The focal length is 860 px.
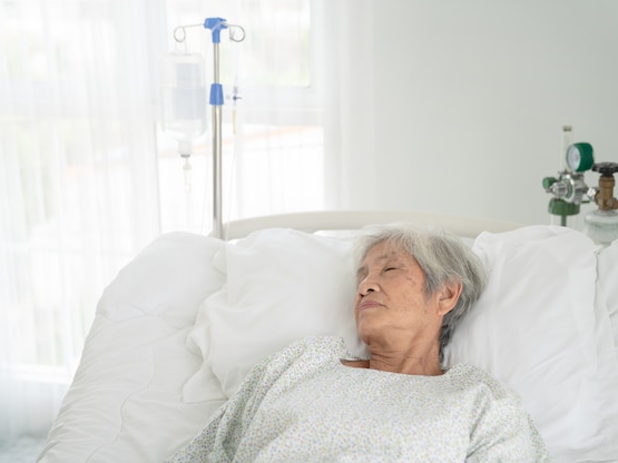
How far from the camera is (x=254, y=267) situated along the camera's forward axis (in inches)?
79.7

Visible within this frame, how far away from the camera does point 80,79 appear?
9.52ft

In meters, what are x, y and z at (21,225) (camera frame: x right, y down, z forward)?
(-1.03, -0.02, 3.07)

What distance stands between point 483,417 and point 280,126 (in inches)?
59.6

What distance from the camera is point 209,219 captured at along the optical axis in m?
3.01

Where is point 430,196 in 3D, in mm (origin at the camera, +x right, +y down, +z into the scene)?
(392, -113, 2762)

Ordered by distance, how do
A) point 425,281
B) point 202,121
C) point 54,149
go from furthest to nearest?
point 54,149
point 202,121
point 425,281

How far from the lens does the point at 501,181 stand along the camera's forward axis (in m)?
2.70

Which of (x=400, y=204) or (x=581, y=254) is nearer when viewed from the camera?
(x=581, y=254)

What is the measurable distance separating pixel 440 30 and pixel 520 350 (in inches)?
49.4

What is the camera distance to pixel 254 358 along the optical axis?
1.82 metres

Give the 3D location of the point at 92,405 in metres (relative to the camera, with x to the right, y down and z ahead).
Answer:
(-0.44, 0.36, 1.77)

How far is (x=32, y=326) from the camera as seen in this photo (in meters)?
3.14

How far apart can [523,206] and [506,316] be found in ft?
3.30

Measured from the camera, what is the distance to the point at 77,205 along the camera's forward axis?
302cm

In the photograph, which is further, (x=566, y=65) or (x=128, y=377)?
(x=566, y=65)

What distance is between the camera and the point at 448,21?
2613mm

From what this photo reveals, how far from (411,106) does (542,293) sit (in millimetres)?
1078

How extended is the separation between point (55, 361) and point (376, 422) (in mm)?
1972

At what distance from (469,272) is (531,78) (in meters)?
0.99

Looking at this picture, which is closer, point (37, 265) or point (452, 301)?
point (452, 301)

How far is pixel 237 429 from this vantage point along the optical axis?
1.64 m

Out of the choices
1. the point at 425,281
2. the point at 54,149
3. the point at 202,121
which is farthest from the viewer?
the point at 54,149
